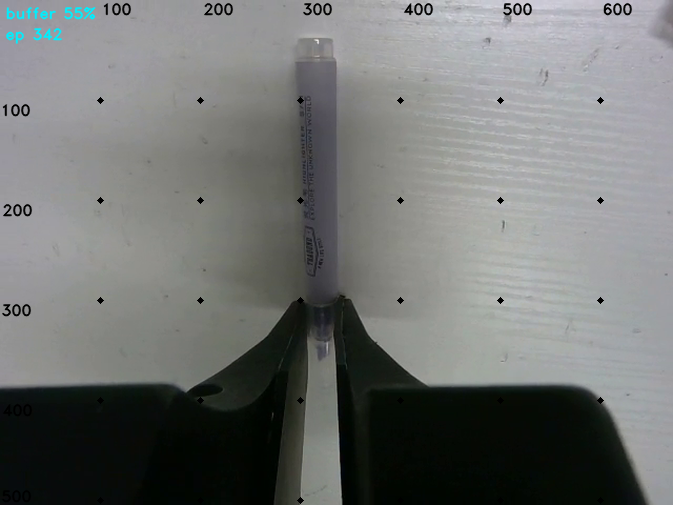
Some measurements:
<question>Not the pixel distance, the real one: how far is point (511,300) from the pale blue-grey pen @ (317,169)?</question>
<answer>82 mm.</answer>
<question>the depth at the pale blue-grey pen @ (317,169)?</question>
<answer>130 mm.</answer>
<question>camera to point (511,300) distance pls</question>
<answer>146 mm.</answer>
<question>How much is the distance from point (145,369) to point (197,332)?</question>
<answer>33 mm.</answer>
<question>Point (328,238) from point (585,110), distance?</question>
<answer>85 mm.</answer>
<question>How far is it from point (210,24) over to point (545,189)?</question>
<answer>112 mm.</answer>
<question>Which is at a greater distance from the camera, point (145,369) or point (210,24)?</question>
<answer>Point (145,369).</answer>
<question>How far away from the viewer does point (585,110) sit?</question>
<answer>119 mm.</answer>
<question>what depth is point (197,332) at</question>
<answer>166 mm.</answer>
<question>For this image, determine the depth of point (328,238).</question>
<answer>139 mm.</answer>
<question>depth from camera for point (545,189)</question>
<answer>129 mm.</answer>
